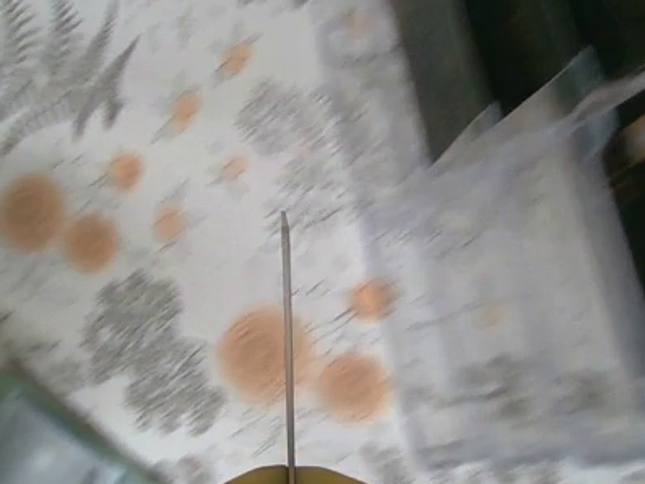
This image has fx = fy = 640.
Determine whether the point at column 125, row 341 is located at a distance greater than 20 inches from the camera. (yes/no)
No

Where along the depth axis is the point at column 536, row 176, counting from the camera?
About 10.7 inches

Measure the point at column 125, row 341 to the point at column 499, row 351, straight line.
About 6.7 inches

